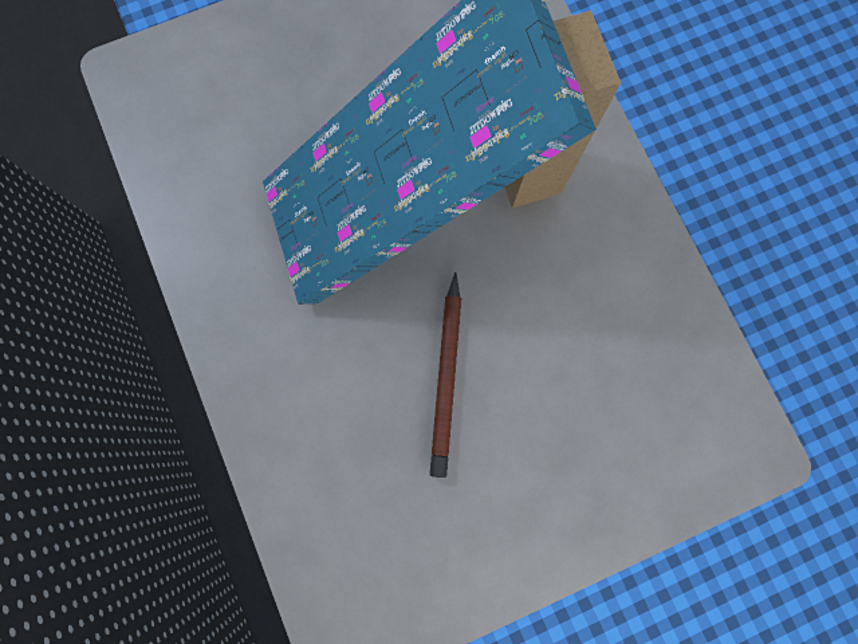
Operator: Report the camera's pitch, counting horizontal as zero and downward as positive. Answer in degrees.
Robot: 79
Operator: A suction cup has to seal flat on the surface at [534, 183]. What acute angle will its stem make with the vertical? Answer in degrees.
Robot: 90
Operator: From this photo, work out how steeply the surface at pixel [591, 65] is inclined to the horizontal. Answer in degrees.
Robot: 0
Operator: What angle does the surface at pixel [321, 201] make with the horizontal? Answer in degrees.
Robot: 43
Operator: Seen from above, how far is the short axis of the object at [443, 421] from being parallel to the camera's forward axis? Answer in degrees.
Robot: 85
